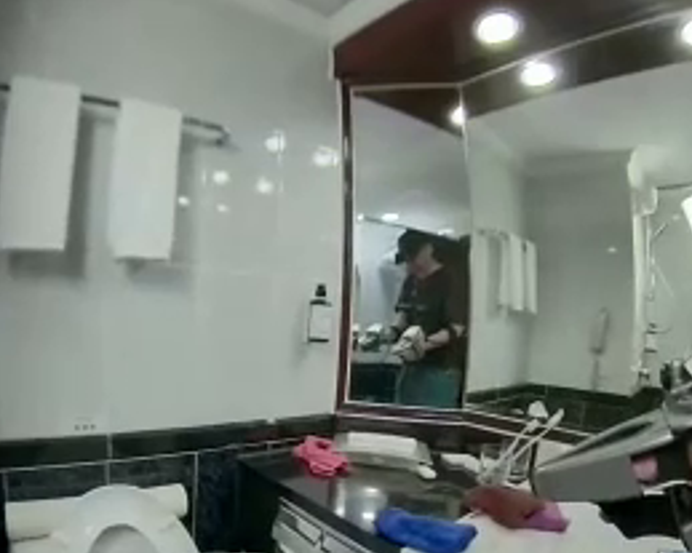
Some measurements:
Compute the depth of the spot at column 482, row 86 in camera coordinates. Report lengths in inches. 52.6 in
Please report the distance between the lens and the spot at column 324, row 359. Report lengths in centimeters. 120.6 cm
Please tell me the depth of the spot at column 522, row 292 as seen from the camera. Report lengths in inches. 53.0 in
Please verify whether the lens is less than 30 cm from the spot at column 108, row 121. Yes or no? no
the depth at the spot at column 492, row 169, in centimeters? 135.6 cm
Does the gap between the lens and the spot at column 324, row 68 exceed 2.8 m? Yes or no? no
